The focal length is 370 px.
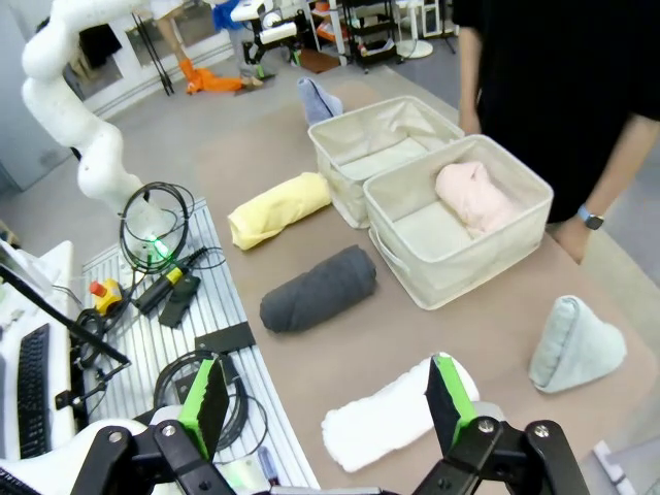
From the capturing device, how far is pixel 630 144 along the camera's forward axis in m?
0.51

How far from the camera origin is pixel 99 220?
2493mm

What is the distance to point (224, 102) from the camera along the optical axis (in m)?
3.06

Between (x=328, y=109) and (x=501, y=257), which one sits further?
(x=328, y=109)

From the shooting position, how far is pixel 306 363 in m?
0.61

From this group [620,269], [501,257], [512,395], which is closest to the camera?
[512,395]

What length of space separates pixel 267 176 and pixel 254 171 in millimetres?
50

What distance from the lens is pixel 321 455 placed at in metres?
0.52

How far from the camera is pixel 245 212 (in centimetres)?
74.7

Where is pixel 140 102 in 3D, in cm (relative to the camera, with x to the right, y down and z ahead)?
(-213.8, -172.6, 358.6)

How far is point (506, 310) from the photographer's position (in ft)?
1.95

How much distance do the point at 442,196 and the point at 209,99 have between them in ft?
10.17

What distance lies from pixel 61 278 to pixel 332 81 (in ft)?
8.54

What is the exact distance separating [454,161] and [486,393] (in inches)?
17.50

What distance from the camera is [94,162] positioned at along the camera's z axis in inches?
28.39

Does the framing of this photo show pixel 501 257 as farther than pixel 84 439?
Yes

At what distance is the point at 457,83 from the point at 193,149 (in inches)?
83.93

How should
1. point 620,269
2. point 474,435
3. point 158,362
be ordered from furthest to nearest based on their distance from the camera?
1. point 620,269
2. point 158,362
3. point 474,435

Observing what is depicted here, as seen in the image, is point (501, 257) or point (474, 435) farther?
point (501, 257)

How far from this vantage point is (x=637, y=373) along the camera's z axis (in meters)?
0.47

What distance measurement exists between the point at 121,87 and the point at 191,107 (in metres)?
1.16

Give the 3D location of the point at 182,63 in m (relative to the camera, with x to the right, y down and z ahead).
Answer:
(-1.441, -1.864, 3.090)

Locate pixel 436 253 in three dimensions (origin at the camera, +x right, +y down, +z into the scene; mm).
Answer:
(200, -6, 691)
